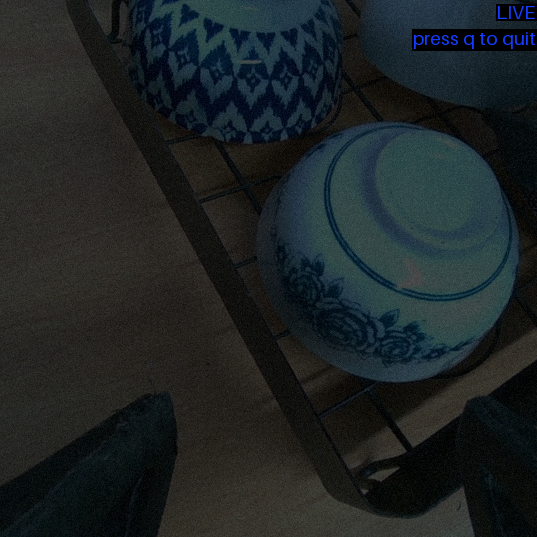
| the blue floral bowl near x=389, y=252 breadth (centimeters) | 10.0 |
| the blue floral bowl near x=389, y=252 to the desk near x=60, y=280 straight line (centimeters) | 14.7 |
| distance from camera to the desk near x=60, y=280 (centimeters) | 19.5 |
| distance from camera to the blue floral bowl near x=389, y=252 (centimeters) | 14.9 |
